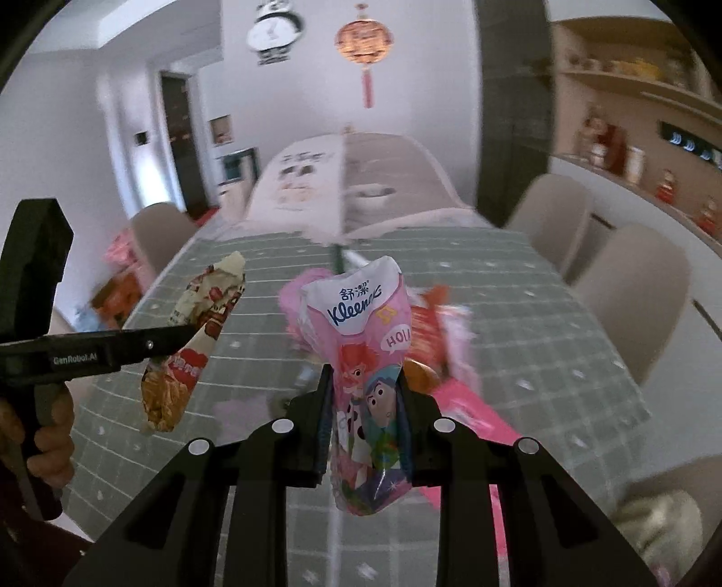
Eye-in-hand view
Query: Give me the range from the camera to the point at (x=306, y=353).
Result: 36.0 centimeters
Query: The point at (x=301, y=521) — depth?
Result: 19.3 centimeters
Query: The point at (x=498, y=249) and the point at (x=166, y=193): which is further from the camera?
Result: the point at (x=166, y=193)
Query: So how far away from us is the point at (x=337, y=524) in this picture?
Result: 19.2 centimeters
Query: If I'm looking through this camera, how far away is the point at (x=379, y=287)?
Result: 12.6 centimeters
Query: How much distance separates the camera from the point at (x=186, y=109)?
Result: 251.4 centimeters
